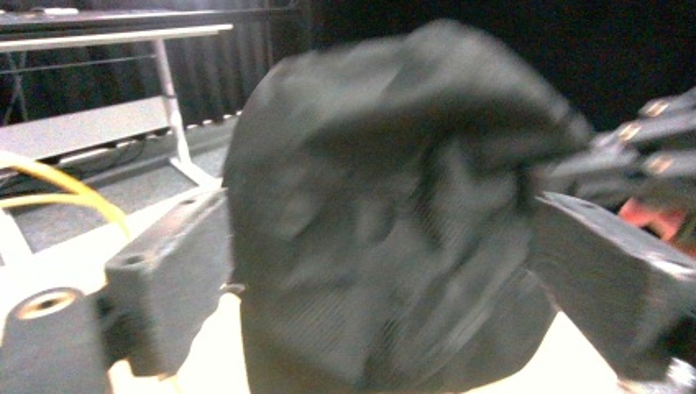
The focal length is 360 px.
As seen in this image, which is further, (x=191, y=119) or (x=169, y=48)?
(x=191, y=119)

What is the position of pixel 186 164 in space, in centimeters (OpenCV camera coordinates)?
(-84.4, -16.9, 185.3)

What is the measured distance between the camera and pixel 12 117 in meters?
1.561

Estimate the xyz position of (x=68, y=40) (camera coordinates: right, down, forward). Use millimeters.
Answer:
(-737, -414, 931)

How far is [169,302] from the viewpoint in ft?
0.255

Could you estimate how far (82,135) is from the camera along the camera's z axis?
60.30 inches

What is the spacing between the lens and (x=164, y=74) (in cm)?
160.9

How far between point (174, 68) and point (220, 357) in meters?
2.110

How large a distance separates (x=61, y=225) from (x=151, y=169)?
0.485 m

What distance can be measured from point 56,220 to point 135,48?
3.026 feet

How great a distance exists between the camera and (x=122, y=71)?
1.802m

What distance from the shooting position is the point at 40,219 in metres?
1.560

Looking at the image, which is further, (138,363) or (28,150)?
(28,150)

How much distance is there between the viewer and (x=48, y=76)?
5.237ft

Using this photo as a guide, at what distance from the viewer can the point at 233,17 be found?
4.372 ft

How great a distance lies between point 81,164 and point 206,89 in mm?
809

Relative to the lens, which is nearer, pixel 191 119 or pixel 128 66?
pixel 128 66
